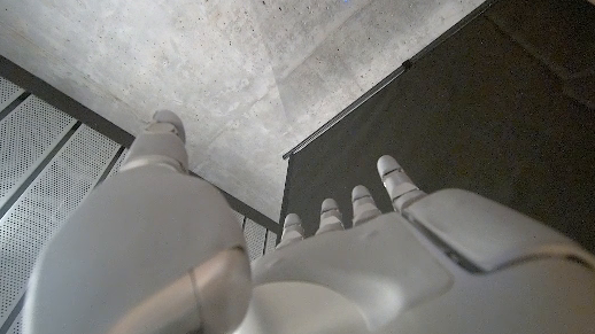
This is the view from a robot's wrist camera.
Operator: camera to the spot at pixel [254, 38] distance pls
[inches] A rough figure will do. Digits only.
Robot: 35
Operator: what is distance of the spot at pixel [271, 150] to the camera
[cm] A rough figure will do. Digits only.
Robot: 128
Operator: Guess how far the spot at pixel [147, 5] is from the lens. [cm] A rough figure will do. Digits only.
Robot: 83
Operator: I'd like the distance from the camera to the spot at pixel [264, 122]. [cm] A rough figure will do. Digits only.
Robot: 115
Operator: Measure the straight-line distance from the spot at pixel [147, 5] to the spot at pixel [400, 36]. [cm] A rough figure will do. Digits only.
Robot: 84
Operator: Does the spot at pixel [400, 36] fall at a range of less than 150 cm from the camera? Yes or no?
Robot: yes
